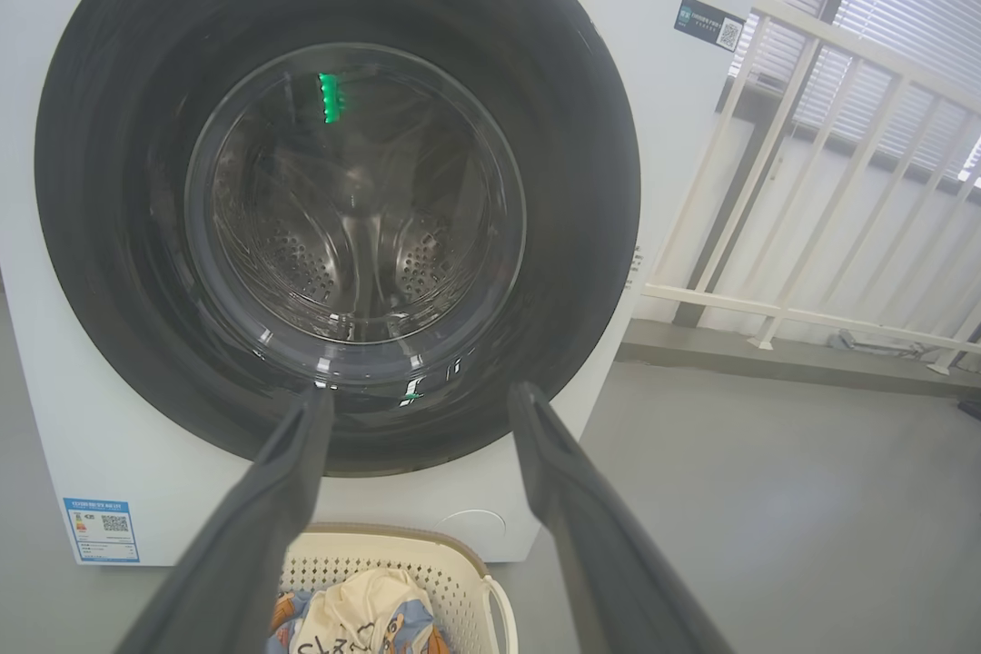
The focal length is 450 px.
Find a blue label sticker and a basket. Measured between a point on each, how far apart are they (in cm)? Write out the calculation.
Blue label sticker: at (100, 523), depth ≈ 50.0 cm
Basket: at (334, 550), depth ≈ 52.5 cm
Difference across the image ≈ 27.0 cm
Depth difference = 52.5 - 50.0 = 2.5 cm
Distance = √(difference across the image² + depth difference²) = √(27.0² + 2.5²) = 27.1 cm
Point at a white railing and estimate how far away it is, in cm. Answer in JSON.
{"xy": [855, 316], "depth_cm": 168.6}
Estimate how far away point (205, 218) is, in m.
0.39
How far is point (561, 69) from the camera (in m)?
0.33
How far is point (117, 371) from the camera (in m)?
0.39
